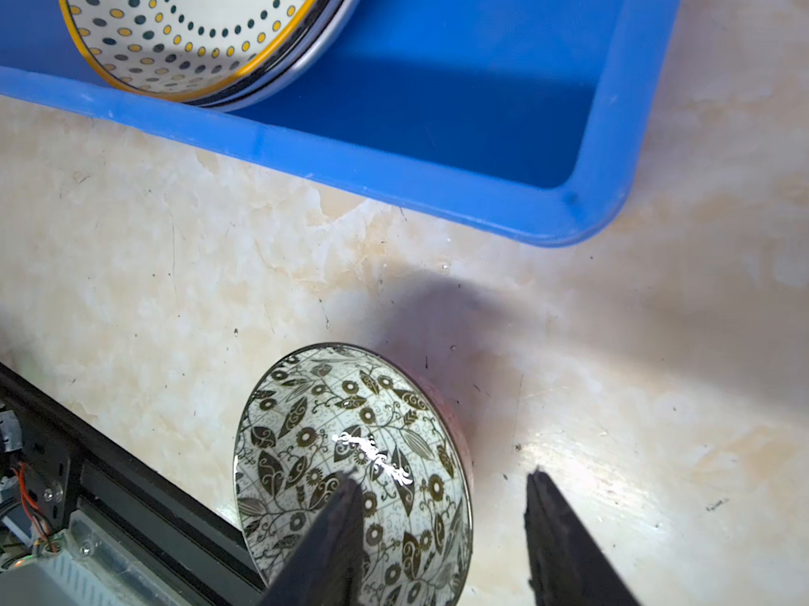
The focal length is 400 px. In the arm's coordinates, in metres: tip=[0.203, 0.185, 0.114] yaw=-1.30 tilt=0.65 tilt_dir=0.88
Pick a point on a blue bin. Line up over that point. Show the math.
Blue bin: pixel (472, 105)
Going straight down, the gripper lands at: (525, 392)
Error right in the picture ≈ -0.021 m
Error up in the picture ≈ 0.131 m
Picture right, in the arm's axes = (cos(yaw), sin(yaw)) = (cos(-1.30), sin(-1.30)) = (0.267, -0.964)
Picture up, in the arm's axes = (-sin(yaw), cos(yaw)) = (0.964, 0.267)
Move = error right × picture right + error up × picture up = -0.021 × (0.267, -0.964) + 0.131 × (0.964, 0.267) = (0.121, 0.055) m
Goal = tip + move = (0.203, 0.185) + (0.121, 0.055) = (0.324, 0.240) m
Length of the move = √(0.121² + 0.055²) = 0.133 m
Already lined up (within 0.02 m)? 0.133 ≥ 0.02, so no
